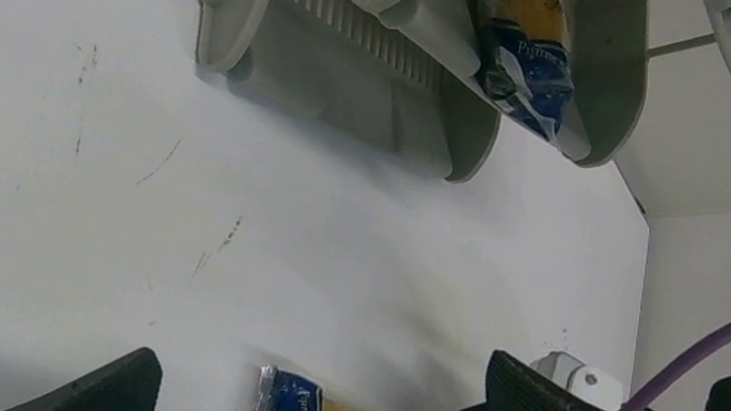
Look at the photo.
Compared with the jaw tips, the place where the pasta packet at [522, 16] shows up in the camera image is higher.
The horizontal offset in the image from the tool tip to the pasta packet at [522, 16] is 8.8 centimeters to the right.
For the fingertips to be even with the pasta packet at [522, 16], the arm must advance 18.5 centimeters.
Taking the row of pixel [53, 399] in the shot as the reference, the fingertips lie above it.
